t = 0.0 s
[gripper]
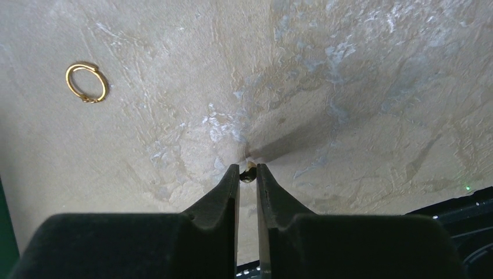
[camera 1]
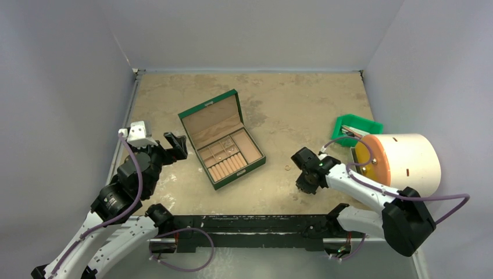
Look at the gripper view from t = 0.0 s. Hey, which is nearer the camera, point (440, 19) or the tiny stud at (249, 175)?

Point (440, 19)

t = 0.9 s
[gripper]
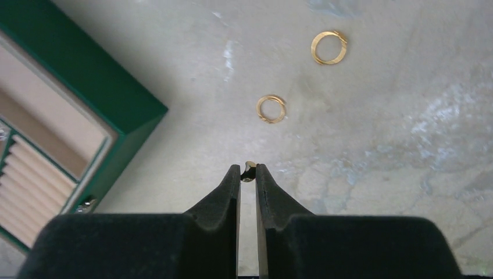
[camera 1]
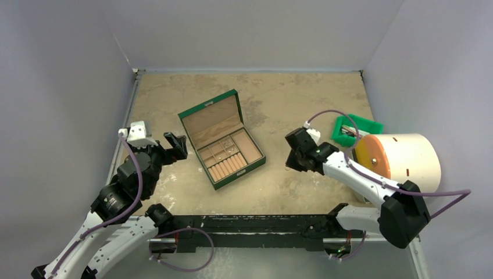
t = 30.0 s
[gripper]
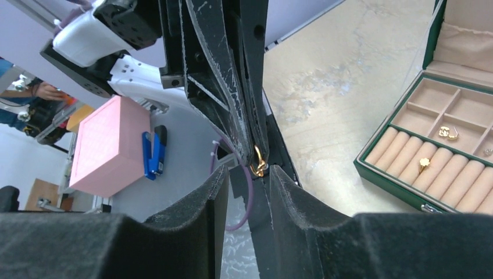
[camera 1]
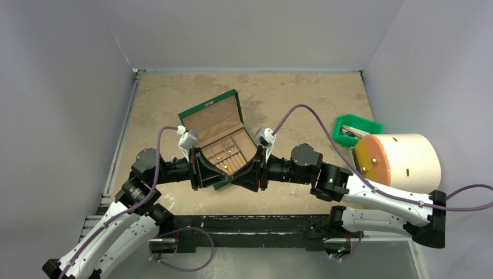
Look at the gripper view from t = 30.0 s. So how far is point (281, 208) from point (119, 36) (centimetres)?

~30 cm

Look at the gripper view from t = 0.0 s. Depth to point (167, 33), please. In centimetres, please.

~12 cm

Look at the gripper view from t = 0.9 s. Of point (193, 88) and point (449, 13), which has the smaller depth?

Point (449, 13)

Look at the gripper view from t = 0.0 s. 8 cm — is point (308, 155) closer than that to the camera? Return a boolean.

False

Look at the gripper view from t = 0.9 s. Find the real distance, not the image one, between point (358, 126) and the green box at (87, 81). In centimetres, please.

~20 cm

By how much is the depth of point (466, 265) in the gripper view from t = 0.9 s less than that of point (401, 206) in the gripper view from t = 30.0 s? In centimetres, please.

14 cm

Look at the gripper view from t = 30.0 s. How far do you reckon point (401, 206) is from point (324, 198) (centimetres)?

~11 cm

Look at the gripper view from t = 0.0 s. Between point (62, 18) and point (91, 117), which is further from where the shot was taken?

Point (91, 117)

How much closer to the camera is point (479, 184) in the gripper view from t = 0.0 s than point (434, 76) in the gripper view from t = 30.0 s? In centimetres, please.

20 cm

